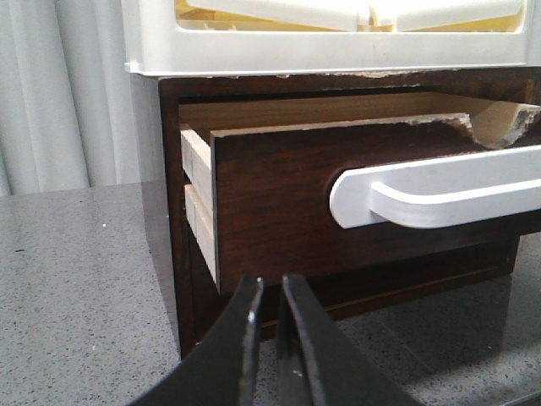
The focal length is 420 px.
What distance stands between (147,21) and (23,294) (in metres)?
0.321

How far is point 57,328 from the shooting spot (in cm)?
37.2

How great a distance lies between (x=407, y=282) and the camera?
0.385 metres

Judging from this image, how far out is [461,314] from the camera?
1.230ft

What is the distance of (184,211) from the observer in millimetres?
288

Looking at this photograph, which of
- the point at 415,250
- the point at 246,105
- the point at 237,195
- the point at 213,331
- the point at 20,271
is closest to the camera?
the point at 213,331

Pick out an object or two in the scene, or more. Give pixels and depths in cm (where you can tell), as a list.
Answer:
- drawer [279,212]: 19.6 cm
- white handle [439,190]

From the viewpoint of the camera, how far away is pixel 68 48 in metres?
0.720

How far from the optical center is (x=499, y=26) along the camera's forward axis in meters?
0.366

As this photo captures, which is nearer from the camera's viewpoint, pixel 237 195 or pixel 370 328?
pixel 237 195

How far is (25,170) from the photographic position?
2.445ft

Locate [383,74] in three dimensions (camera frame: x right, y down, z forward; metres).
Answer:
(0.085, -0.085, 0.316)

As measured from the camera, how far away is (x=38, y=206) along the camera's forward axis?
67.9cm

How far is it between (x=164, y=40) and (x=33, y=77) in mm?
555

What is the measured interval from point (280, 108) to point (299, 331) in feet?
0.768

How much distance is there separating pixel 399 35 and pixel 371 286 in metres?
0.209

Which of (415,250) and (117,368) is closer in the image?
(415,250)

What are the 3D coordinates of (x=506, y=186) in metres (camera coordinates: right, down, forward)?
(0.111, 0.000, 0.199)
